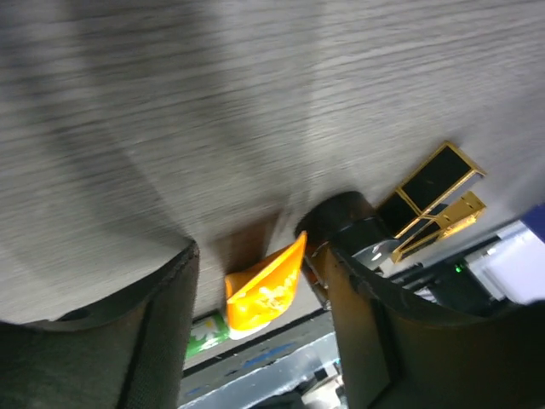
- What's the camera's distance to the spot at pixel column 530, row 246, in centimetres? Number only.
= 64.7
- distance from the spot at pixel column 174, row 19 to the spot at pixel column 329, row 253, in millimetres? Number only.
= 94
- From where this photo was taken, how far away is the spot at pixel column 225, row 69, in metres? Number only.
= 0.088
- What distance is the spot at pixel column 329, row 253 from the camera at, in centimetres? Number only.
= 13.1
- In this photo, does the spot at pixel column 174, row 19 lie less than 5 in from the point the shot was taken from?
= Yes.
